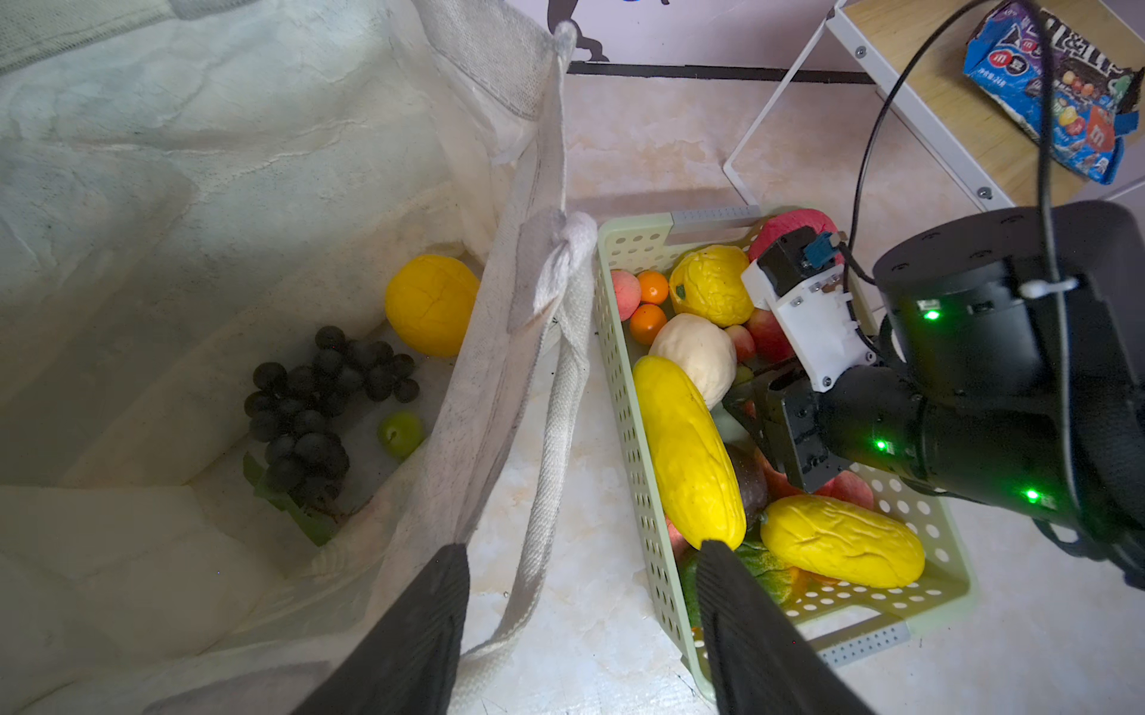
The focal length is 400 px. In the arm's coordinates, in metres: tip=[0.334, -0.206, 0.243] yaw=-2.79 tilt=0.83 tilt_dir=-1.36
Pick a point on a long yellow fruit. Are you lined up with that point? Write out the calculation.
Long yellow fruit: at (698, 485)
Where the gripper would land if it went straight down: (530, 522)
Gap right in the picture: about 0.095 m
Gap up in the picture: about 0.022 m
Picture right, in the arm's axes = (cos(yaw), sin(yaw)) = (cos(-2.79), sin(-2.79)) = (-0.939, -0.344)
Picture up, in the arm's axes = (-sin(yaw), cos(yaw)) = (0.344, -0.939)
Move = gap right * picture right + gap up * picture up = 0.095 * (-0.939, -0.344) + 0.022 * (0.344, -0.939) = (-0.082, -0.053) m
Goal = tip + move = (0.334, -0.206) + (-0.082, -0.053) = (0.252, -0.259) m
Distance to move = sqrt((-0.082)^2 + (-0.053)^2) = 0.098 m
Lined up (within 0.02 m)? 0.098 >= 0.02, so no
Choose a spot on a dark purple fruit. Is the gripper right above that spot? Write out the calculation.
Dark purple fruit: at (407, 388)
Where the gripper would land if it went straight down: (530, 522)
Gap right in the picture: about -0.098 m
Gap up in the picture: about 0.091 m
Picture right, in the arm's axes = (cos(yaw), sin(yaw)) = (cos(-2.79), sin(-2.79)) = (-0.939, -0.344)
Picture up, in the arm's axes = (-sin(yaw), cos(yaw)) = (0.344, -0.939)
Move = gap right * picture right + gap up * picture up = -0.098 * (-0.939, -0.344) + 0.091 * (0.344, -0.939) = (0.123, -0.052) m
Goal = tip + move = (0.334, -0.206) + (0.123, -0.052) = (0.457, -0.258) m
Distance to move = sqrt(0.123^2 + (-0.052)^2) = 0.134 m
Lined up (within 0.02 m)? 0.134 >= 0.02, so no
